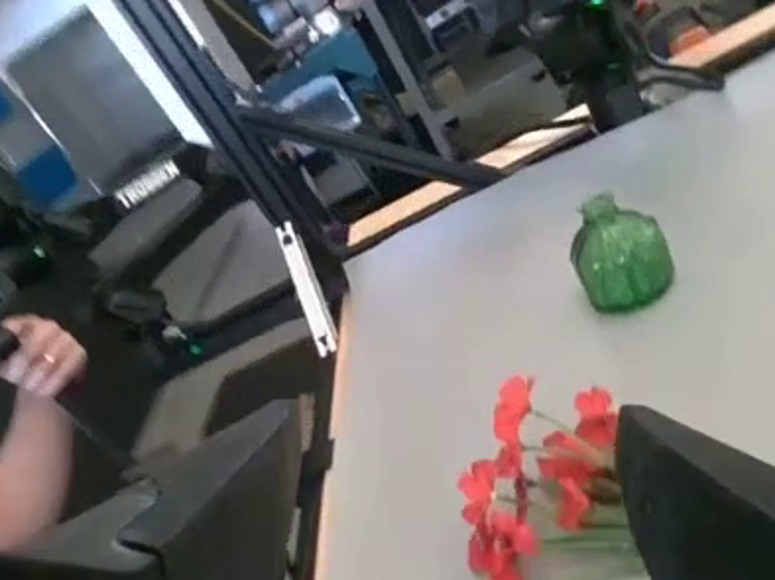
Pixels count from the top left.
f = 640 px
how far forward along the gripper's pointing direction is the round green vase relative to the finger tips
Roughly is fine. approximately 334 mm
For the next grasp on the round green vase, shift left or shift right? right
